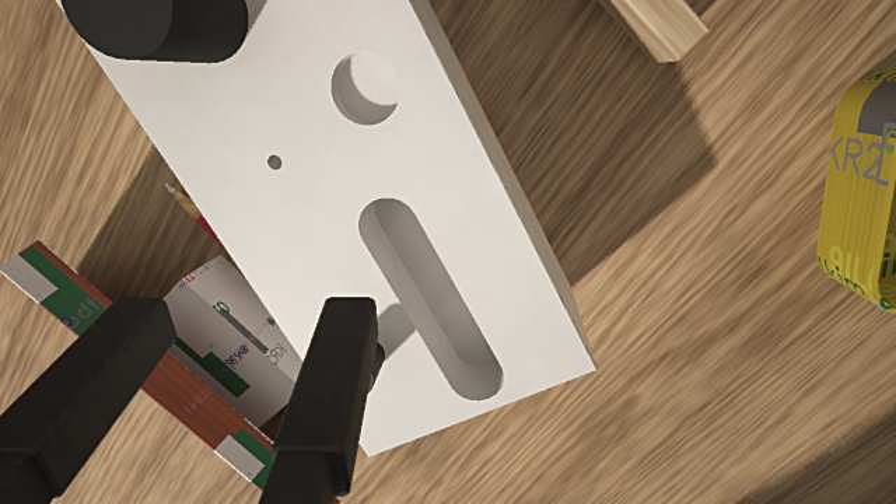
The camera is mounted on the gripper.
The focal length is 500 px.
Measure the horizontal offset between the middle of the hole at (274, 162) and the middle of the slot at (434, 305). 6.8 cm
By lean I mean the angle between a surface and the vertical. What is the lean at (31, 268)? 44 deg
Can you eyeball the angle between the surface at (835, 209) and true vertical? 0 deg
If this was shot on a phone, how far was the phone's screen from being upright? 70 deg
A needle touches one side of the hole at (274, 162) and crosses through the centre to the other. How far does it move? 0.5 cm
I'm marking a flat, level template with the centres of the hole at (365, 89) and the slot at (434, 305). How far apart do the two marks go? 7.2 cm
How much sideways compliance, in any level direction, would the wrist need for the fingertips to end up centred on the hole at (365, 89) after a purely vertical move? 4.1 cm
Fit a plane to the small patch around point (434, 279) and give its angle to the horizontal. 0 deg
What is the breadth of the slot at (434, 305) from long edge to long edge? 2.0 cm
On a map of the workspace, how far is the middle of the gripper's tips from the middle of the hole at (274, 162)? 3.0 cm
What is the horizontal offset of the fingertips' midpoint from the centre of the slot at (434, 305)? 3.9 cm
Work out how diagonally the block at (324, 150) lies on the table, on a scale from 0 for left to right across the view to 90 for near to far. 62 deg
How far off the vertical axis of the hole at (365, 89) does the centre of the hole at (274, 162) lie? 3.7 cm
